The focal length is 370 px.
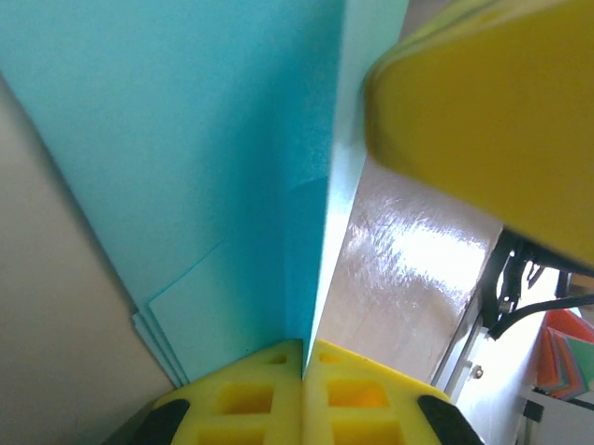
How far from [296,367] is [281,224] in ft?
0.10

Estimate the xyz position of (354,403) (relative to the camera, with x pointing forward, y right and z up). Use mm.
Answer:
(72, 11, -36)

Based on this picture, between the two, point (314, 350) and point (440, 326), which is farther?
point (440, 326)

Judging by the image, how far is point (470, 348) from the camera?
10.07 inches

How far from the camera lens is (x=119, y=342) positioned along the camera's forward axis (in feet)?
0.20

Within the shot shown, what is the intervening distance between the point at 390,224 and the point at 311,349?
0.205 feet

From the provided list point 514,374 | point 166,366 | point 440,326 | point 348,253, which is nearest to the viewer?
point 166,366

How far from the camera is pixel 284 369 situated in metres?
0.07

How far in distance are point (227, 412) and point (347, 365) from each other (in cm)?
2.5

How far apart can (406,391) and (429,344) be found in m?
0.14

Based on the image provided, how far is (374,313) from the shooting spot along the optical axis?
5.19 inches

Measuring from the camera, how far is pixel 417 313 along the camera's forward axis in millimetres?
165

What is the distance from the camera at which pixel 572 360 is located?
58.7cm

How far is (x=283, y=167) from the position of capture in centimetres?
8.1

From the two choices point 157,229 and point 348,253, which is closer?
point 157,229

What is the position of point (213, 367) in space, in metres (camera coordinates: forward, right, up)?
(0.079, -0.018, -0.031)

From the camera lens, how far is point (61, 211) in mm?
52

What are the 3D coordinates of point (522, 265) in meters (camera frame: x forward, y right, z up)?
(0.274, 0.169, -0.033)

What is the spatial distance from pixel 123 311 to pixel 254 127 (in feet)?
0.14

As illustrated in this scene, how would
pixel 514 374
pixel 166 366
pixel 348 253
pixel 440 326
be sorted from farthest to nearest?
1. pixel 514 374
2. pixel 440 326
3. pixel 348 253
4. pixel 166 366

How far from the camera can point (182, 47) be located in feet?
0.20

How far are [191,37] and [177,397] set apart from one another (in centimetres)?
6.2

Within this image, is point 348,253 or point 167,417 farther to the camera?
point 348,253
